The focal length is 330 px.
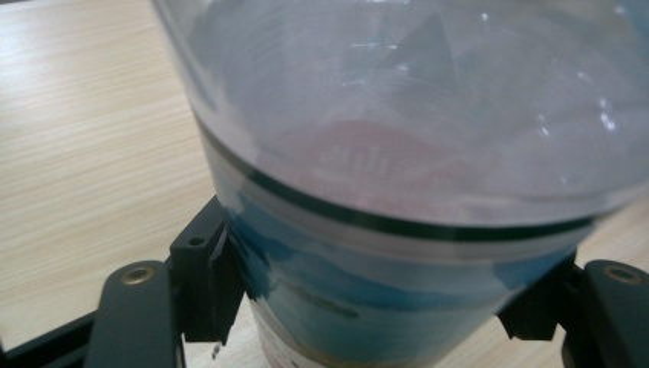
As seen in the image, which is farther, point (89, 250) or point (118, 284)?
point (89, 250)

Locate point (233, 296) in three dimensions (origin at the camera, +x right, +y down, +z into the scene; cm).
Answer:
(-2.1, 2.6, 7.7)

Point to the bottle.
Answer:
(406,154)

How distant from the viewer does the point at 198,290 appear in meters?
0.067

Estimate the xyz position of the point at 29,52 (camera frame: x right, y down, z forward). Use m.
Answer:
(-0.242, -0.107, 0.271)

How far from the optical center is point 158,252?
6.43 inches

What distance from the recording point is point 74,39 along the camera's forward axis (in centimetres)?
28.8

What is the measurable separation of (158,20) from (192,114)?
0.145 meters

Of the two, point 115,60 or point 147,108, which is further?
point 115,60

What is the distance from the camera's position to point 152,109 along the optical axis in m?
0.231

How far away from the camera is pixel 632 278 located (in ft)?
0.208

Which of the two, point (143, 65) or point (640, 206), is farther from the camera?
point (143, 65)

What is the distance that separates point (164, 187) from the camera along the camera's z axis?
7.42 inches

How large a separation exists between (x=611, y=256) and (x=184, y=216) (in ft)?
0.737

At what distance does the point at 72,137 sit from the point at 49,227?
7.0cm

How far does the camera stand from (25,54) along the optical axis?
269mm

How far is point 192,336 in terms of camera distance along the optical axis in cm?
6.8

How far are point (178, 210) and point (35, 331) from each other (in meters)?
0.076
